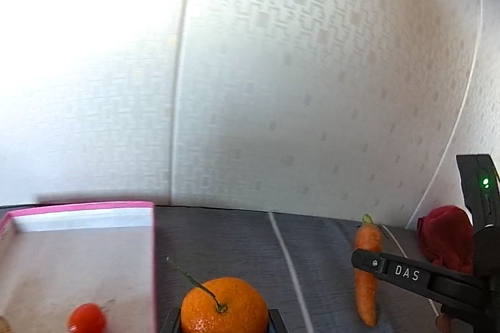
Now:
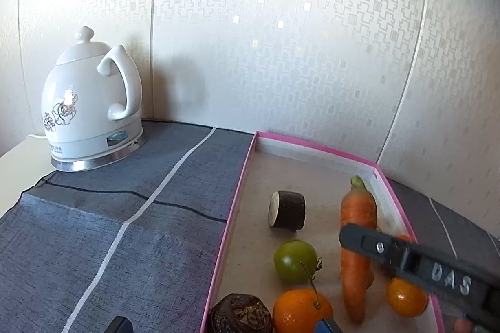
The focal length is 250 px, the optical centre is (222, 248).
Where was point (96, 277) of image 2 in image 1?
out of view
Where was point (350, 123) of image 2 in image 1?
[113, 156]
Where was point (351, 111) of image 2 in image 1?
[108, 140]
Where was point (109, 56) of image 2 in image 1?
out of view
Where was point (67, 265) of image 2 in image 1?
out of view
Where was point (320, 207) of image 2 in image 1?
[49, 308]
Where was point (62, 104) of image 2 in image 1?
out of view
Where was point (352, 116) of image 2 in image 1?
[112, 146]
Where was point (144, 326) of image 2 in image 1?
out of view
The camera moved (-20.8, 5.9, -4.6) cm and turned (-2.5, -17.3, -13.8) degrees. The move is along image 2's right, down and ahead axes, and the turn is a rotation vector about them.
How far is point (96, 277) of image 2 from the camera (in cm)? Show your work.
In image 1: out of view, so can't triangulate
Estimated depth ≈ 18.1 cm
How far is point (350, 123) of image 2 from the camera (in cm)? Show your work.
In image 1: (113, 156)
Lens distortion: too large to triangulate
Estimated depth ≈ 30.7 cm
